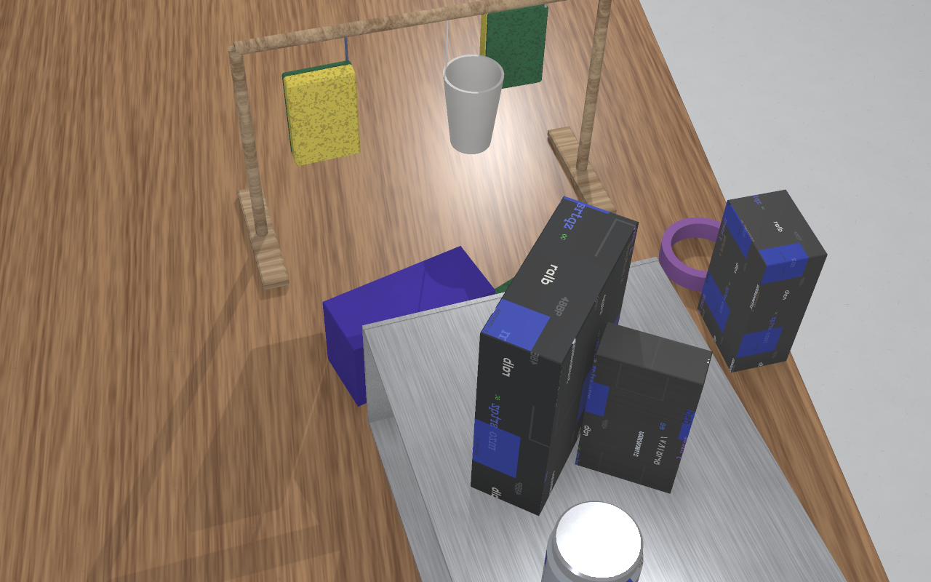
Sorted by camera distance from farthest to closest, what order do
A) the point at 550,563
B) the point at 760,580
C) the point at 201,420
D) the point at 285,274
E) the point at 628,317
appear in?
the point at 285,274 → the point at 201,420 → the point at 628,317 → the point at 760,580 → the point at 550,563

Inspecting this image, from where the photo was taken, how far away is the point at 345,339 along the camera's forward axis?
116.9 cm

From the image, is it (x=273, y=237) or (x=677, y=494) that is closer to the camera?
(x=677, y=494)

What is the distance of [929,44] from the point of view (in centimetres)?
302.5

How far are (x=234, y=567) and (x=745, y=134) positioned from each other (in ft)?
6.530

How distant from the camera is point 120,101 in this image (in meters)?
1.538

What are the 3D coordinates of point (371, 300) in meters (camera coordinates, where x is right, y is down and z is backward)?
(-0.096, 0.010, -1.198)

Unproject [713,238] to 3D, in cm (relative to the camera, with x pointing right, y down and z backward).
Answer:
(29.6, -6.3, -139.9)

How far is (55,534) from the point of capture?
112.2 cm

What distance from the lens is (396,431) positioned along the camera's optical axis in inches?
47.44

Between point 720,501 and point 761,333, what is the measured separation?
11.64 inches

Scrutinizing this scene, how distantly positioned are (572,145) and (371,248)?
0.303 meters

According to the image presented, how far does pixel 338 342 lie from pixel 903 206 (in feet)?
6.005

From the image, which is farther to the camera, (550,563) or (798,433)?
(798,433)

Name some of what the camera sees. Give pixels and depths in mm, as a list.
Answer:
- box (641, 406): 914 mm
- cup (472, 106): 1256 mm

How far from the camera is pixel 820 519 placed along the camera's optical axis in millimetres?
1157

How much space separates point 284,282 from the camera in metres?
1.330

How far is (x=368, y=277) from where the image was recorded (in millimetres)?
1349
